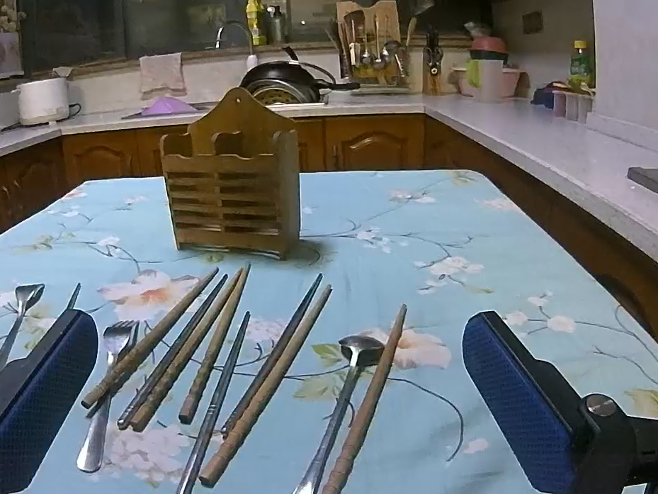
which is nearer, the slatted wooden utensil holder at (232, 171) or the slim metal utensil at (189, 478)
The slim metal utensil.
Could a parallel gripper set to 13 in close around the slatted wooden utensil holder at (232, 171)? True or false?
True.
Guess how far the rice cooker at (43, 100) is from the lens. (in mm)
1790 mm.
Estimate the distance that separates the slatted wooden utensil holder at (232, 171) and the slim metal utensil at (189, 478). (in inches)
12.7 in.
